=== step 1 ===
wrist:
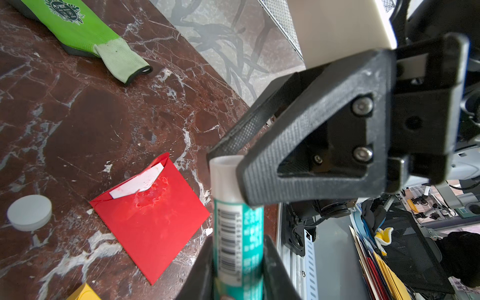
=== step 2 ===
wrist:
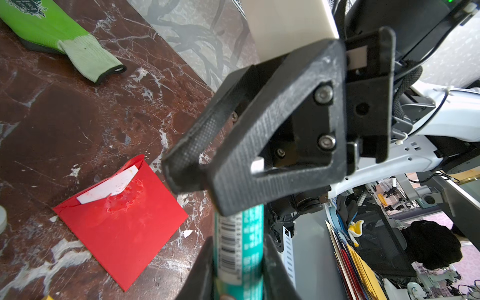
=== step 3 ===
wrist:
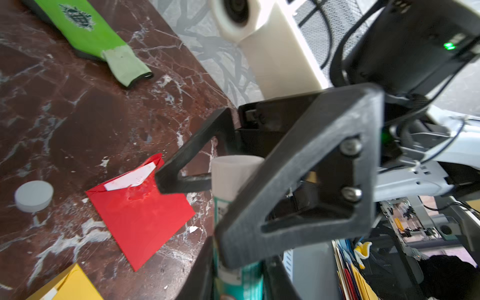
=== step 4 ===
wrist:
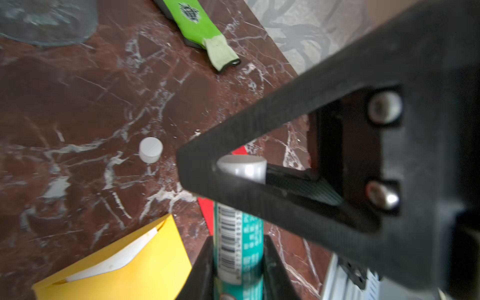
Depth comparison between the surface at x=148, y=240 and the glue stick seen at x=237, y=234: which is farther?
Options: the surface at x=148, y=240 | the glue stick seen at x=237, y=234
the surface at x=148, y=240
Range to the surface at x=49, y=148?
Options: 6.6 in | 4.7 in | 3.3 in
6.6 in
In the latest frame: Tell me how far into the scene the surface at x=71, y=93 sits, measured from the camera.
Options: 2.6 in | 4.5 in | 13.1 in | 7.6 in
7.6 in
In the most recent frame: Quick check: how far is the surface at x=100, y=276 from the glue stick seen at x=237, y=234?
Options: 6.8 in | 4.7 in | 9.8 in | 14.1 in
6.8 in
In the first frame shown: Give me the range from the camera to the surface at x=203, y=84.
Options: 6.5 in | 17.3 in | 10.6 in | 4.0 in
17.3 in
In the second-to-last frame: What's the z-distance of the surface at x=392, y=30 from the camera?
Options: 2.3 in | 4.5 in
4.5 in
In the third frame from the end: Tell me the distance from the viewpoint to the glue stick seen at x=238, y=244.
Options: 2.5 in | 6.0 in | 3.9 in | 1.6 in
2.5 in
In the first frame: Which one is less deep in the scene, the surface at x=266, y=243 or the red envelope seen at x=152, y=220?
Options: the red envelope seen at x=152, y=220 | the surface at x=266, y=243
the surface at x=266, y=243
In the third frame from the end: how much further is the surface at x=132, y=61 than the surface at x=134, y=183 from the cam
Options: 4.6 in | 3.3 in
4.6 in
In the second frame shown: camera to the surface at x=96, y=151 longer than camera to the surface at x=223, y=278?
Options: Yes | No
Yes
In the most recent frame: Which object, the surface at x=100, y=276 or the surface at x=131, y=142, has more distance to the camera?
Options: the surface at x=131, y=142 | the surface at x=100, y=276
the surface at x=131, y=142
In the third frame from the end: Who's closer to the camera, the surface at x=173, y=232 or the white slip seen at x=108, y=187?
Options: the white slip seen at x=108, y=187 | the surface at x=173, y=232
the white slip seen at x=108, y=187
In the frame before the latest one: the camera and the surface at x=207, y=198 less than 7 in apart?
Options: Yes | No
No
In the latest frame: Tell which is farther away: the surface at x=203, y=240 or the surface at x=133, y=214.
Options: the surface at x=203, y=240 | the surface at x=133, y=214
the surface at x=203, y=240
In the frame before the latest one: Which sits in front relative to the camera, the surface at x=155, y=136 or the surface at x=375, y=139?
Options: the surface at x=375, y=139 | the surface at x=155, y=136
the surface at x=375, y=139
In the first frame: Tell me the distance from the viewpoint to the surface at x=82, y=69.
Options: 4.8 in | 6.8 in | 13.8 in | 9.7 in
9.7 in
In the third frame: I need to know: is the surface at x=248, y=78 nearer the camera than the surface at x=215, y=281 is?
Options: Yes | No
No
